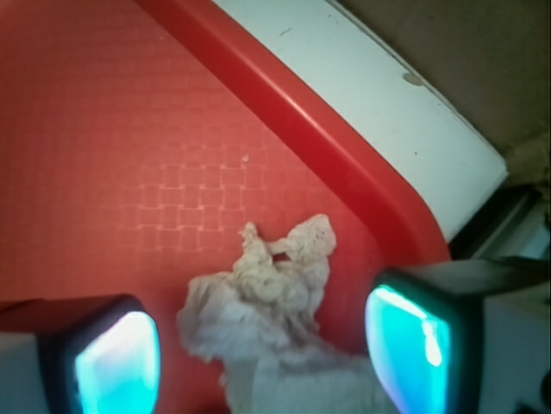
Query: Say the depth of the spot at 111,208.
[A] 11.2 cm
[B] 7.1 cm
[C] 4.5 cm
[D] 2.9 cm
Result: A
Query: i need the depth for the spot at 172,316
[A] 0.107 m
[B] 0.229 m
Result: A
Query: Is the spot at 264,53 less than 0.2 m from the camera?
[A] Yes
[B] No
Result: A
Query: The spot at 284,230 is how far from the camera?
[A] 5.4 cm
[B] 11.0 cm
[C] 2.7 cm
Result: B
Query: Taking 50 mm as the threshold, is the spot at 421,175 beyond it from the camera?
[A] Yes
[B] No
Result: A
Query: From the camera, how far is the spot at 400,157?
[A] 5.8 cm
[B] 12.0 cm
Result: B
